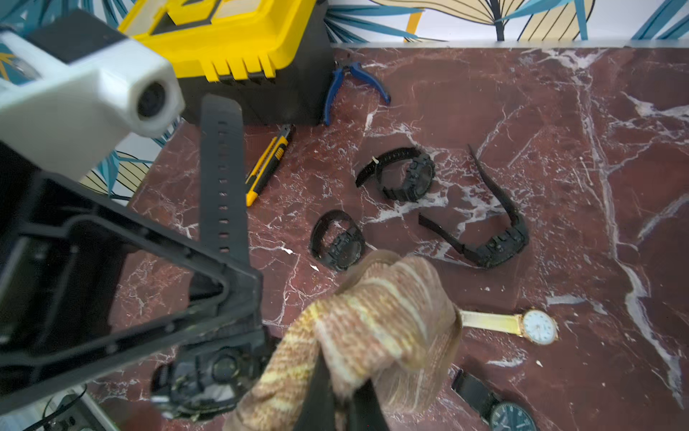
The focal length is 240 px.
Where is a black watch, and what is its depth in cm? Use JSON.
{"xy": [417, 181], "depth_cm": 30.5}
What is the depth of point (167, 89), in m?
0.13
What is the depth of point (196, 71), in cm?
36.5
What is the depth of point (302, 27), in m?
0.33
